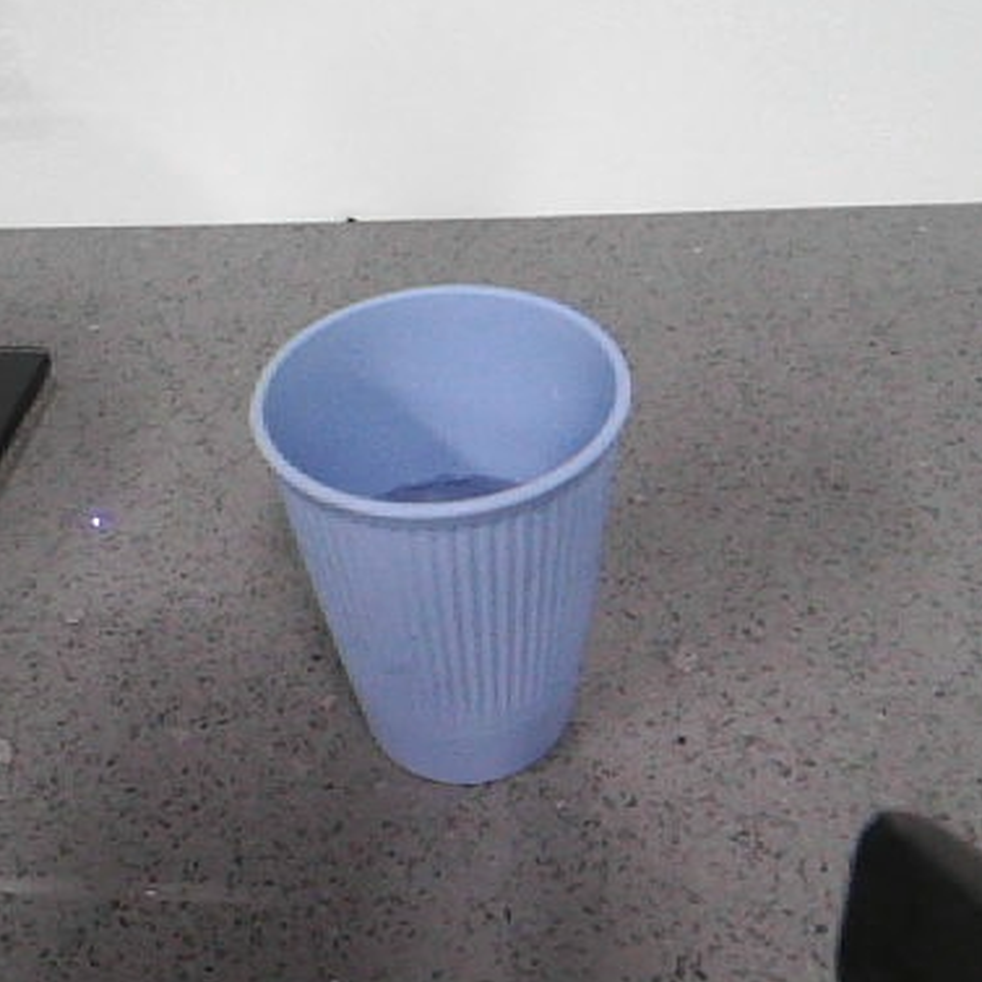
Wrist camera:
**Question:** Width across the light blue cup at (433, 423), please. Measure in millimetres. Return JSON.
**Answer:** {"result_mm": 70}

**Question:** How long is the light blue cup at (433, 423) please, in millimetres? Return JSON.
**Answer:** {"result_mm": 117}

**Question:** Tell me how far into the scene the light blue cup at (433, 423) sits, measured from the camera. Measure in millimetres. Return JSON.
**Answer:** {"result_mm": 323}

